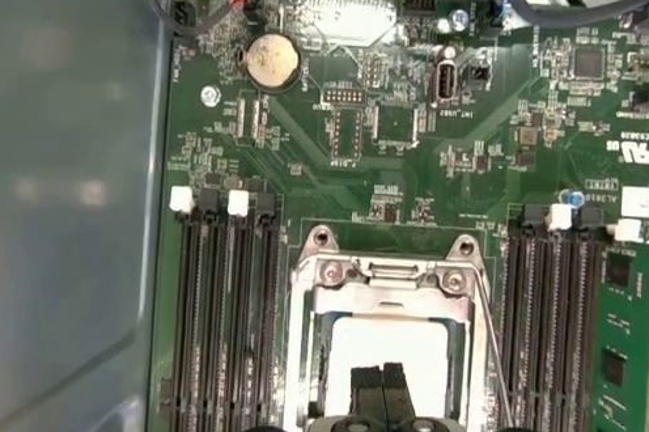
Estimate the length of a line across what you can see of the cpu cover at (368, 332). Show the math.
Real size ≈ 7.9 cm
Edges: (288, 329), (495, 339)
Apparent size = √((495 - 288)² + (339 - 329)²) = 207 px
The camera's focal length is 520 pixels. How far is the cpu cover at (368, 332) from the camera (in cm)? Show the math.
Distance from the camera = focal length × real size / apparent size = 520 × 7.9 / 207 = 19.8 cm
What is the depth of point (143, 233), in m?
0.19
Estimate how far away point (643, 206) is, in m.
0.20
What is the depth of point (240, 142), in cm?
20.1
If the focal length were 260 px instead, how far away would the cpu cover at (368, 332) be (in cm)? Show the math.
Distance from the camera = focal length × real size / apparent size = 260 × 7.9 / 207 = 9.9 cm
